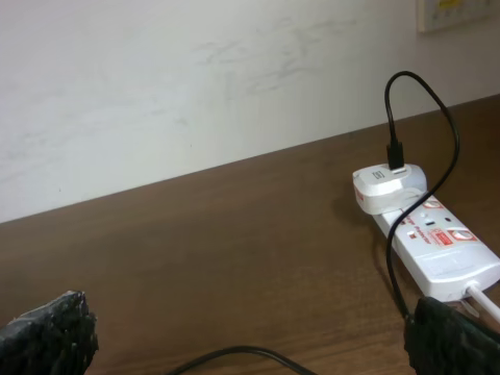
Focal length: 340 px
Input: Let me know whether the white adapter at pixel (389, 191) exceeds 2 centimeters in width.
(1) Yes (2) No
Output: 1
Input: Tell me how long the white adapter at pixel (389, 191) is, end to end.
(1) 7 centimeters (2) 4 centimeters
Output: 1
